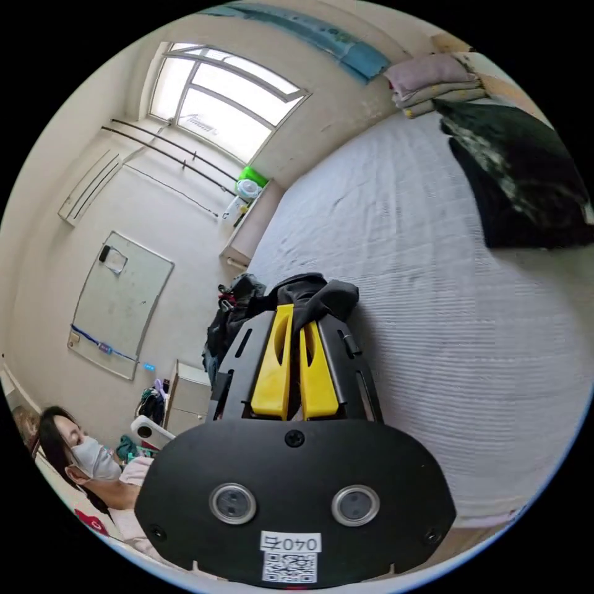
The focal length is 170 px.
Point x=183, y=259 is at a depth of 1788 mm.
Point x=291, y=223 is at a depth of 1338 mm.
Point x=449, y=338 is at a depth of 261 mm.
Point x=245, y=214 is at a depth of 2038 mm.
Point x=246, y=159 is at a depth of 2139 mm.
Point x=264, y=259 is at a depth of 1419 mm.
